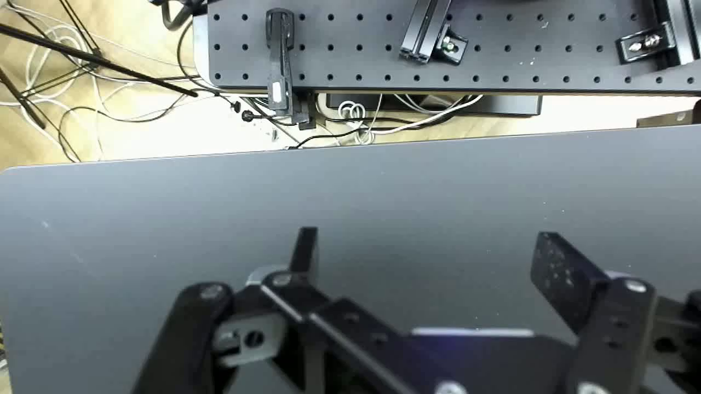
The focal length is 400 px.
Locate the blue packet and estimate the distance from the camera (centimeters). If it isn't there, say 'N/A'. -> N/A
Compare the depth of pixel (197, 190) and pixel (602, 347); which is closer to the camera? -> pixel (602, 347)
For this image, determine the depth of the perforated black plate at pixel (351, 54). Give it in centimeters. No need to be exact. If it isn't there, say 'N/A'. -> around 48 centimeters
Estimate the camera's range to pixel (415, 22). Give it in centimeters. No need to be exact. -> around 46 centimeters
